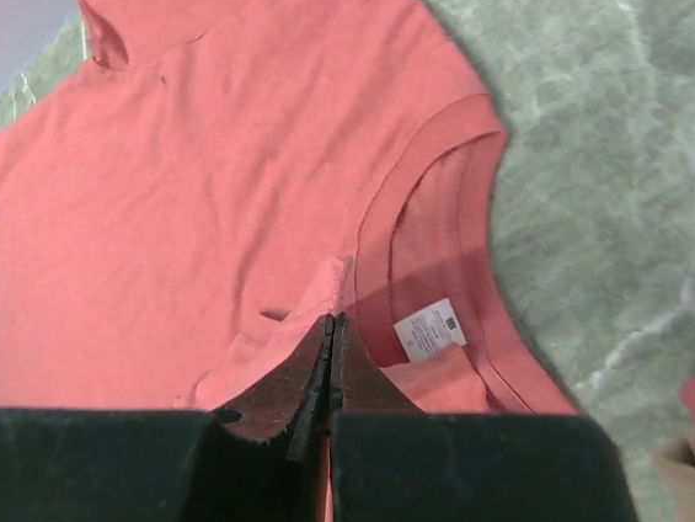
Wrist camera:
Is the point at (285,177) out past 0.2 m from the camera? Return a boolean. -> true
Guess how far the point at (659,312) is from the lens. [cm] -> ~20.8 cm
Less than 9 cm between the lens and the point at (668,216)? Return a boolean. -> false
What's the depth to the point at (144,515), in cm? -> ~3.0 cm
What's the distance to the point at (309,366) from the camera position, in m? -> ~0.102 m
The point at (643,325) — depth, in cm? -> ~21.1 cm
